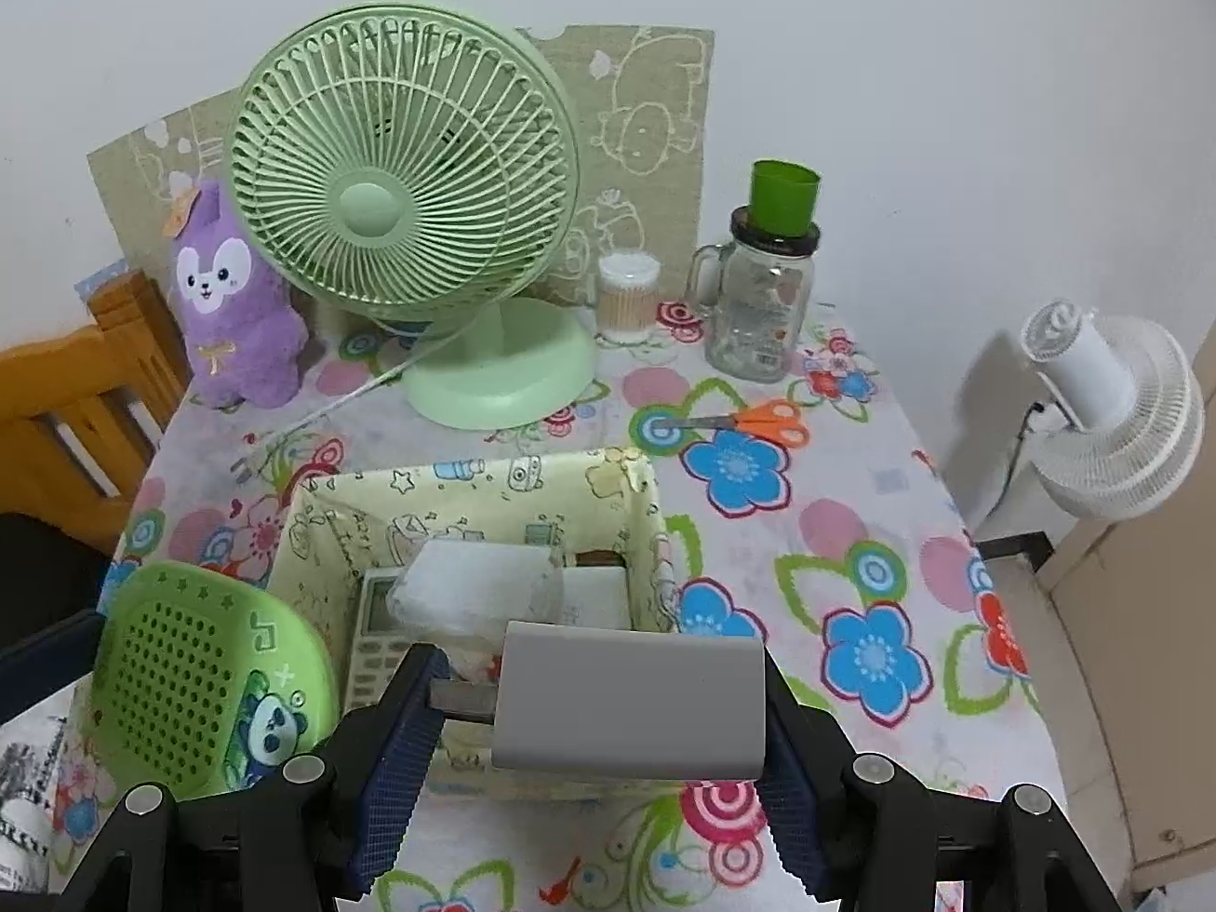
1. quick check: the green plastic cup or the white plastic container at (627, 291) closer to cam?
the green plastic cup
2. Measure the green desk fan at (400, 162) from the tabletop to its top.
29.8 centimetres
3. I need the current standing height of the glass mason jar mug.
12.8 centimetres
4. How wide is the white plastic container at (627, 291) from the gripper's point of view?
5.4 centimetres
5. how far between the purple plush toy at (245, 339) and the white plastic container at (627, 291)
33.6 centimetres
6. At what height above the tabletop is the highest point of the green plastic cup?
18.2 centimetres
